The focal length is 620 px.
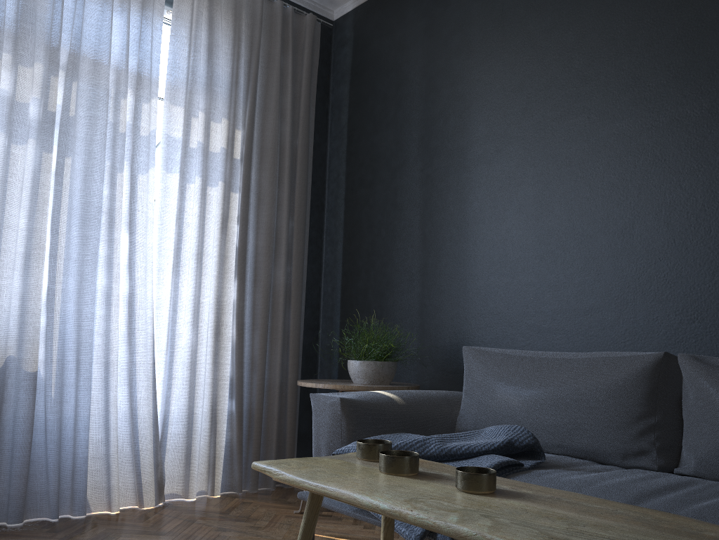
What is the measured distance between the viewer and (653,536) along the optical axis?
0.75 metres

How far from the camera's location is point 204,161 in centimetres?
327

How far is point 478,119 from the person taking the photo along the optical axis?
3114 mm

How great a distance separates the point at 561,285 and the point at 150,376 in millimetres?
1941

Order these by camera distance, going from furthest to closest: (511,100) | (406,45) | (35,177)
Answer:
(406,45)
(511,100)
(35,177)

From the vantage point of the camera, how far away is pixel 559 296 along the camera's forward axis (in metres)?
2.67

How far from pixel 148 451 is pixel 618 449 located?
6.72 ft

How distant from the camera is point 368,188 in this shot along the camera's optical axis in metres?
3.71

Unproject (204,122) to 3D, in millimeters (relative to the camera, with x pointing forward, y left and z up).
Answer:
(3297, 820, 832)

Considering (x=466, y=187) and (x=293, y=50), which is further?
(x=293, y=50)

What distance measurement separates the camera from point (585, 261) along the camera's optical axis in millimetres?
2589

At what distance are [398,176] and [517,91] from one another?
33.0 inches

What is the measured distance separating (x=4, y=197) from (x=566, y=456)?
246 cm

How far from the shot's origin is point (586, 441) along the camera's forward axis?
2.09 m

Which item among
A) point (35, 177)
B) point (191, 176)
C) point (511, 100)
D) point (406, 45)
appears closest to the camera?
point (35, 177)

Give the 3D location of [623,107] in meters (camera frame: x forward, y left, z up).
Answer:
(2.53, -1.08, 0.70)

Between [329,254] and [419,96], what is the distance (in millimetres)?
1108

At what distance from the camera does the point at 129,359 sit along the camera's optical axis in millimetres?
2891

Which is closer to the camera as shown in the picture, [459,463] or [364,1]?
[459,463]

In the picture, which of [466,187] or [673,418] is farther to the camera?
[466,187]

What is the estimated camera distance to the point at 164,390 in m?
3.04

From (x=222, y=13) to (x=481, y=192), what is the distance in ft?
5.68

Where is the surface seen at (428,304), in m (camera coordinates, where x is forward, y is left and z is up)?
(3.24, -0.36, -0.13)
